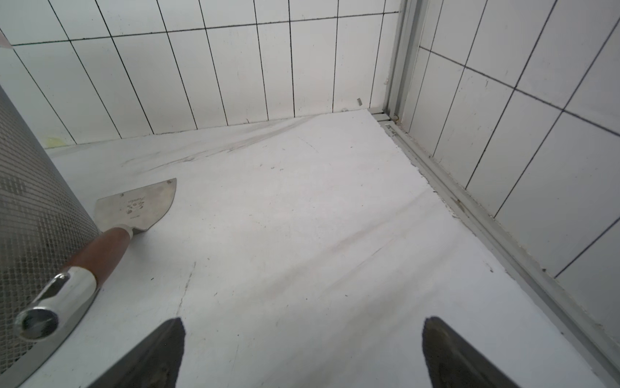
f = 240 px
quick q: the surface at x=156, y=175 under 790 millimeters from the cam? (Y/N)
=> Y.
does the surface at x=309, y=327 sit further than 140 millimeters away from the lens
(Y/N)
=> Y.
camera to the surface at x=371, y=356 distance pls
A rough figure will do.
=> Approximately 173 millimeters.
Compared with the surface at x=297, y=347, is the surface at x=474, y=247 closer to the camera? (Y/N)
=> N.
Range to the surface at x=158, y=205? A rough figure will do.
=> Approximately 281 millimeters.
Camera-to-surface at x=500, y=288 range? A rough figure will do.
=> Approximately 210 millimeters.
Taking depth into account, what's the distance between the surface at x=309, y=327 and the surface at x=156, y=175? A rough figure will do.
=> Approximately 278 millimeters.
